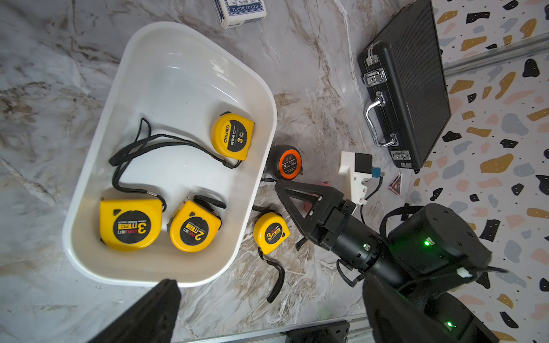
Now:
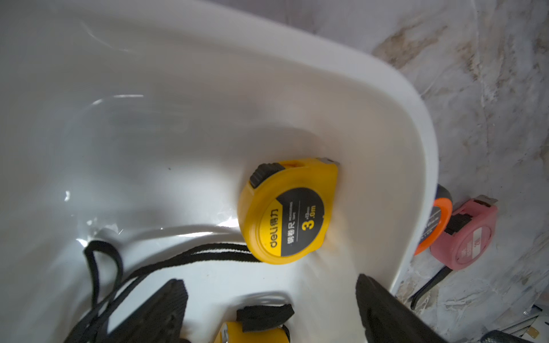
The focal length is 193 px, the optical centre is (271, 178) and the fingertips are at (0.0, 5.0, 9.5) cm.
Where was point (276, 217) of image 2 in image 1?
[228, 128]
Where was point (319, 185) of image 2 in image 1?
[247, 126]
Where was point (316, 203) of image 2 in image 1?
[244, 132]
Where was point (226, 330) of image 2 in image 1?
[185, 202]
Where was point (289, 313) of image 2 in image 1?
[223, 206]
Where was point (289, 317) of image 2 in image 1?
[222, 208]
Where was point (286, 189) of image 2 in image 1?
[234, 117]
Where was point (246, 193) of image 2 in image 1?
[217, 118]
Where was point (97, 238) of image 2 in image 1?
[144, 117]
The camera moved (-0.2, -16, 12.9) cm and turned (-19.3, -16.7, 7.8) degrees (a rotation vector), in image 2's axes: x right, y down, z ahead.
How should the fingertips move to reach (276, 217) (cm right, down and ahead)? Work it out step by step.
In image 1: (228, 128)
Lens distortion: small, but non-square pixels can throw off triangulation
Depth by eye ~ 9.6 cm
Right of the camera = (x - centre x) * depth / focal length = (276 - 271) * 9.6 / 193 = 0.2 cm
Down from the camera = (y - centre y) * depth / focal length = (217 - 178) * 9.6 / 193 = 1.9 cm
Offset = (right, down, depth) - fingertips = (0.2, 1.9, 9.6) - (0.0, 5.0, 9.5) = (0.2, -3.1, 0.1) cm
Between the fingers? no
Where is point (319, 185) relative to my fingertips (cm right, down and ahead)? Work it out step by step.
In image 1: (247, 126)
Lens distortion: small, but non-square pixels can throw off triangulation
Depth by eye ~ 10.0 cm
Right of the camera = (x - centre x) * depth / focal length = (319 - 271) * 10.0 / 193 = 2.5 cm
Down from the camera = (y - centre y) * depth / focal length = (185 - 178) * 10.0 / 193 = 0.4 cm
Offset = (right, down, depth) - fingertips = (2.5, 0.4, 10.0) - (0.0, 5.0, 9.5) = (2.5, -4.6, 0.5) cm
Between the fingers? no
